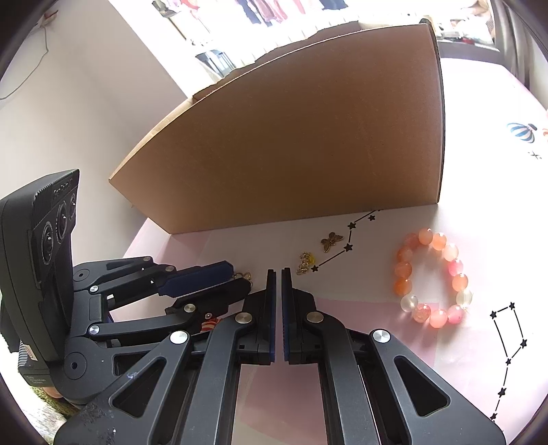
In this picture, how far from the camera is point 155,358?
A) 13.2 cm
B) 6.0 cm
C) 2.8 cm
D) 28.7 cm
B
In this picture, how far from the camera is point 169,248?
A) 26.8 cm
B) 17.4 cm
A
In this picture, how far from the camera is point 335,212?
A) 24.0 cm
B) 16.9 cm
B
In this picture, how far from the camera is point 449,188?
A) 3.7 cm
B) 6.9 cm
C) 12.7 cm
D) 2.0 cm
C
In this picture, how far from the camera is point 270,201?
A) 17.3 cm
B) 26.1 cm
C) 39.2 cm
A
In this picture, how far from the camera is point 372,181?
A) 7.4 cm
B) 12.8 cm
B
Determine the distance from point 335,212 to point 280,147.
A) 11.0 cm
B) 16.6 cm
C) 7.4 cm
C
I'd like the distance from the camera to point 280,147.
A) 12.5 cm
B) 47.7 cm
C) 24.4 cm
A
